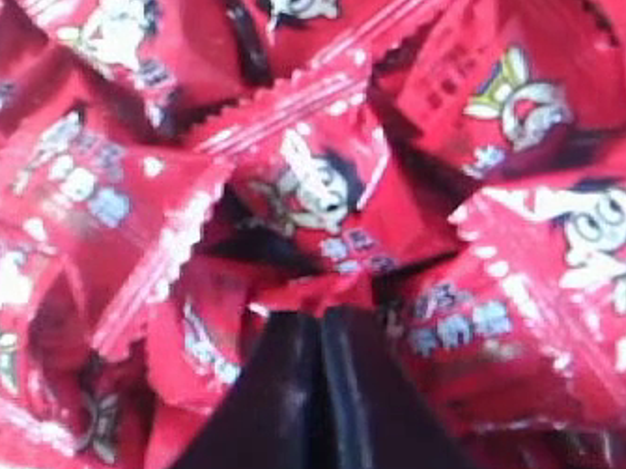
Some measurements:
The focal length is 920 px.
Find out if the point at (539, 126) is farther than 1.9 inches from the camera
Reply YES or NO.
YES

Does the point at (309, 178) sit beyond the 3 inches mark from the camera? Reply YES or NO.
YES

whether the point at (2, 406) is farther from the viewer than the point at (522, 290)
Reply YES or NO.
YES

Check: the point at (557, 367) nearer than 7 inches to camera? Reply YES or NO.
YES

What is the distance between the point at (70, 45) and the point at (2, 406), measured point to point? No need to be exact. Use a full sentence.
The real-world distance between the point at (70, 45) and the point at (2, 406) is approximately 2 inches.

